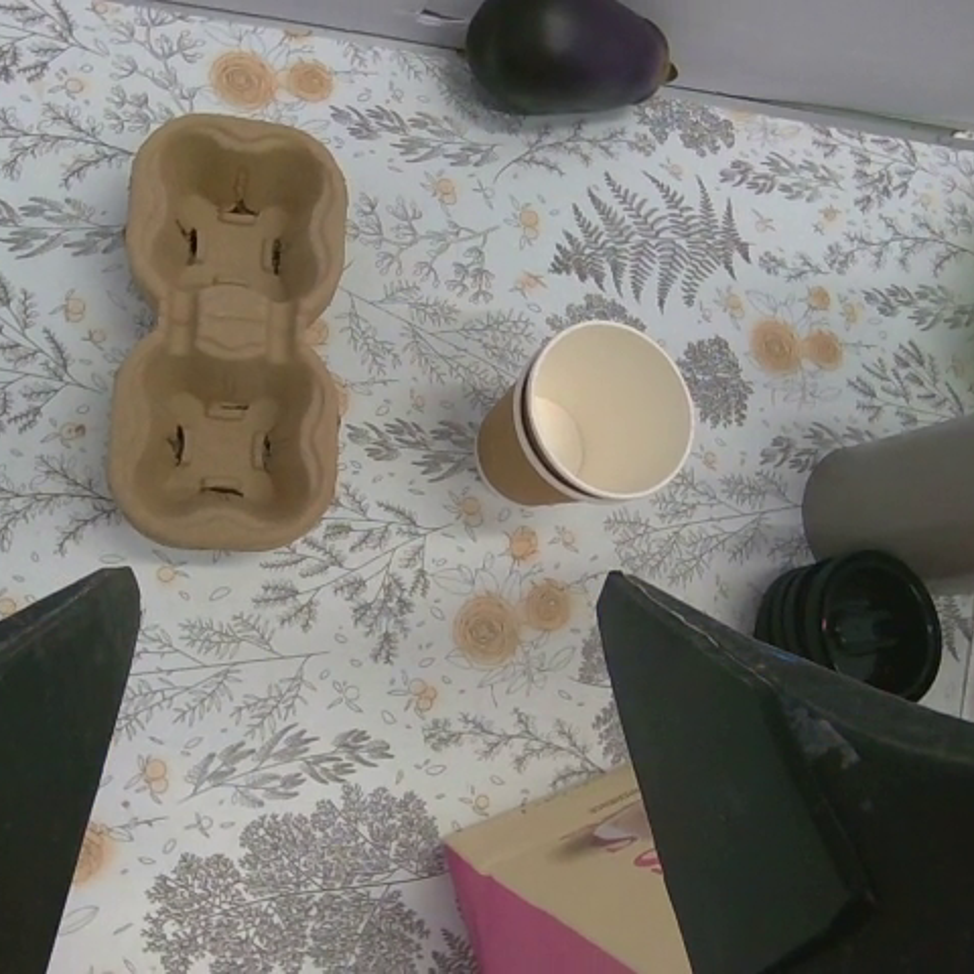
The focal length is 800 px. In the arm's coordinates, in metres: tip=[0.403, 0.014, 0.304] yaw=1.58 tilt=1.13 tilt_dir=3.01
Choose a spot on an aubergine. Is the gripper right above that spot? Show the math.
Aubergine: pixel (542, 55)
Spot straight below the gripper: (227, 648)
Error right in the image ≈ 0.161 m
Error up in the image ≈ 0.340 m
Image right, in the arm's axes = (cos(yaw), sin(yaw)) = (cos(1.58), sin(1.58)) = (-0.009, 1.000)
Image up, in the arm's axes = (-sin(yaw), cos(yaw)) = (-1.000, -0.009)
Move = error right * image right + error up * image up = 0.161 * (-0.009, 1.000) + 0.340 * (-1.000, -0.009) = (-0.341, 0.158) m
New position = tip + move = (0.403, 0.014) + (-0.341, 0.158) = (0.062, 0.172) m
Distance to move = sqrt((-0.341)^2 + 0.158^2) = 0.376 m
Lined up (within 0.02 m)? 0.376 >= 0.02, so no
